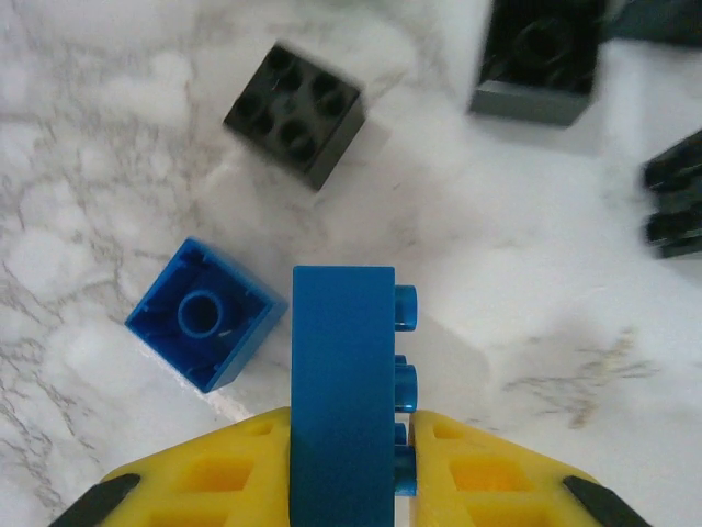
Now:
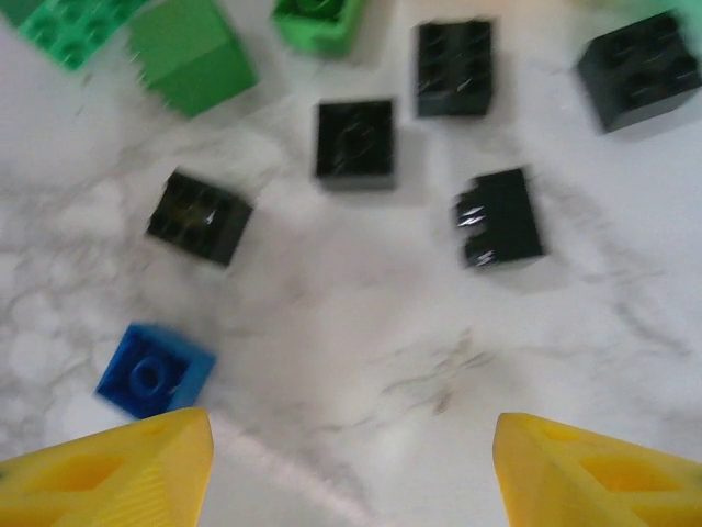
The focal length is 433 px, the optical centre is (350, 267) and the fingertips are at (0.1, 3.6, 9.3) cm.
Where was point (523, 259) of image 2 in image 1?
out of view
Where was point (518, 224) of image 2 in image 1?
out of view
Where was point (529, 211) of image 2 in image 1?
out of view
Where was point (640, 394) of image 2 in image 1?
out of view
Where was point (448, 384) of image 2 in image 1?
[593, 393]
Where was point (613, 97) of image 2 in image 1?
out of view
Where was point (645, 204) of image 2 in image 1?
out of view
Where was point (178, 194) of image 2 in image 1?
[281, 74]
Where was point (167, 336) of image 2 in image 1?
[232, 264]
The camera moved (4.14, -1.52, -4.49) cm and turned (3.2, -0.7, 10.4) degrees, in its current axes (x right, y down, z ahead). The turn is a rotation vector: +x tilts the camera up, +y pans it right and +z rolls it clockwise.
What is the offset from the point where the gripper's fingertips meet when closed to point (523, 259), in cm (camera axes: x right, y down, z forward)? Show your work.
Same point in image 1: out of view, so can't triangulate
Depth by eye ~ 14.3 cm
Right of the camera = (x - centre x) * depth / focal length = (523 - 350) * 14.3 / 433 = 5.7 cm
Down from the camera = (y - centre y) * depth / focal length = (259 - 267) * 14.3 / 433 = -0.3 cm
Offset = (right, down, depth) - fingertips = (5.7, -0.3, 14.3) - (0.1, 3.6, 9.3) = (5.6, -3.9, 5.0) cm
Between the fingers? no
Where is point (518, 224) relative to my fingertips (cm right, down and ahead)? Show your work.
Same point in image 1: out of view, so can't triangulate
Depth by eye ~ 14.3 cm
Right of the camera = (x - centre x) * depth / focal length = (518 - 350) * 14.3 / 433 = 5.5 cm
Down from the camera = (y - centre y) * depth / focal length = (224 - 267) * 14.3 / 433 = -1.4 cm
Offset = (right, down, depth) - fingertips = (5.5, -1.4, 14.3) - (0.1, 3.6, 9.3) = (5.4, -5.0, 5.0) cm
Between the fingers? no
